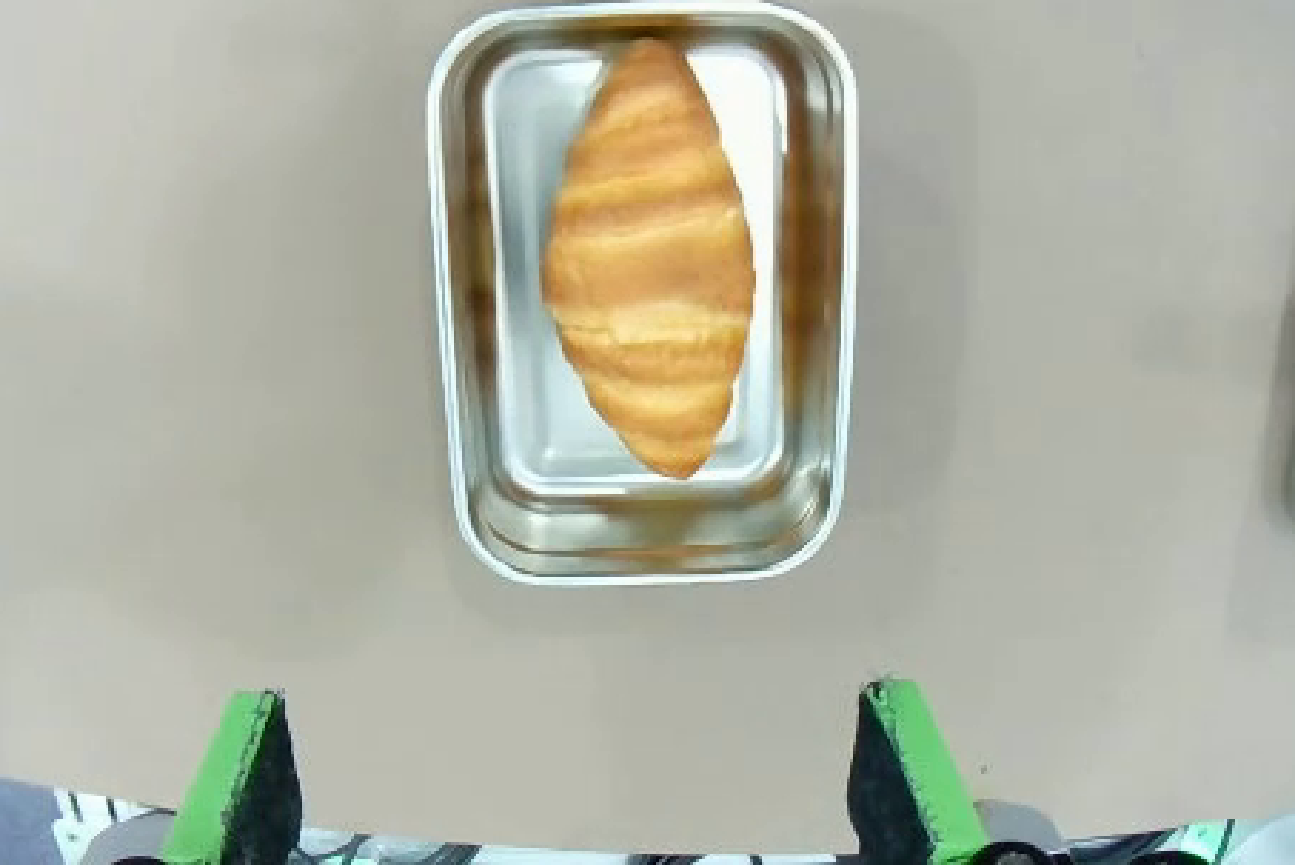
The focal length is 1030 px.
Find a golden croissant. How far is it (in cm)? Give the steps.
Location: (648, 264)
Opposite edges: (620, 435), (687, 64)
Apparent span = √((687 − 620)² + (435 − 64)²) = 377 px
Real span ≈ 12.4 cm
Distance from the camera = focal length × real span / apparent span = 1030 × 12.4 / 377 = 33.9 cm
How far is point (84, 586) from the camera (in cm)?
41.6
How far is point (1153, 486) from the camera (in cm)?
38.1
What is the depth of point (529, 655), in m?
0.417
